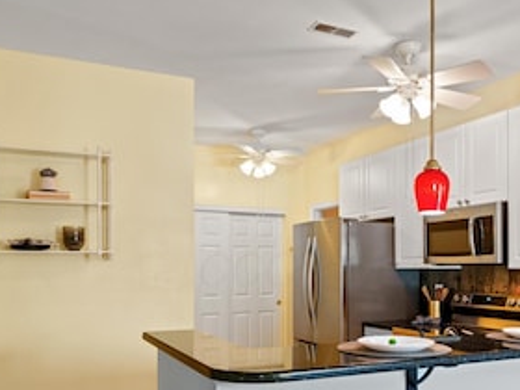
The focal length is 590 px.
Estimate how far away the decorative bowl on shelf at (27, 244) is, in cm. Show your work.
Edges: (7, 244), (52, 244)
Actual size ≈ 26.4 cm
Size in the image = 52 − 7 = 45 px
Depth = focal length × actual size ÷ size in the image = 590 × 26.4 ÷ 45 = 346.1 cm
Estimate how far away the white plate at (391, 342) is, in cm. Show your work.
Edges: (356, 341), (432, 347)
Actual size ≈ 24.4 cm
Size in the image = √((432 − 356)² + (347 − 341)²) = 76 px
Depth = focal length × actual size ÷ size in the image = 590 × 24.4 ÷ 76 = 189.4 cm
